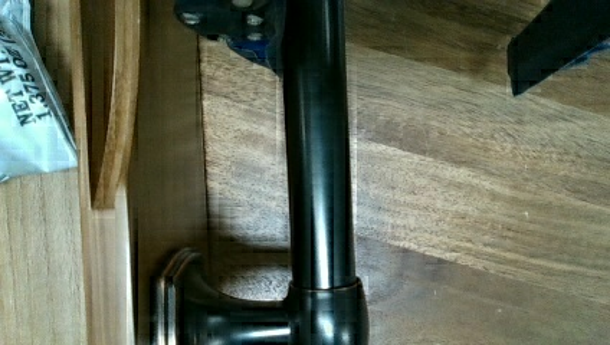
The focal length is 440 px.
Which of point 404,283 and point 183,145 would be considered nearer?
point 183,145

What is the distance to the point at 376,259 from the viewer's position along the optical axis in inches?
8.32

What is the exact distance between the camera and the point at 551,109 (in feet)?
0.699

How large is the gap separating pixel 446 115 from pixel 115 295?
0.159m

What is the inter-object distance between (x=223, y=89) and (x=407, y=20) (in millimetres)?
93

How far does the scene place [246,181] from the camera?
209 mm

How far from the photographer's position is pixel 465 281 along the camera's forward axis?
213 millimetres

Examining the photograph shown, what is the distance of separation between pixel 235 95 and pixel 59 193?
0.093 metres

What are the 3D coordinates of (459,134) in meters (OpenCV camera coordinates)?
(0.071, -0.016, 0.212)

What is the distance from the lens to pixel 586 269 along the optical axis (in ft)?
0.702

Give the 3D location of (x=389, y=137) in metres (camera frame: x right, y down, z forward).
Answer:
(0.037, -0.015, 0.211)

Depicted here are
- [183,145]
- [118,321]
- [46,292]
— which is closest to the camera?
[118,321]

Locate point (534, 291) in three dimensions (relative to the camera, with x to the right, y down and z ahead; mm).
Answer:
(107, 59, 214)

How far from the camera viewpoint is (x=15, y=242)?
0.206 m

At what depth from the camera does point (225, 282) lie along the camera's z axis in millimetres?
209

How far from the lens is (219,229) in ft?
0.684

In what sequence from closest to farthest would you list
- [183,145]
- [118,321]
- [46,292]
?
1. [118,321]
2. [183,145]
3. [46,292]

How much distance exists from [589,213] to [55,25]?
10.41 inches

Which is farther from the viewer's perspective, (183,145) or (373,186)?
(373,186)

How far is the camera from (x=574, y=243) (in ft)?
0.702

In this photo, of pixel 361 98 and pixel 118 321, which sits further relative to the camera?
pixel 361 98

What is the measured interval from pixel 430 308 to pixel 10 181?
0.204 metres

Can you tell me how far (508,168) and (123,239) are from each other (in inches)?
6.77
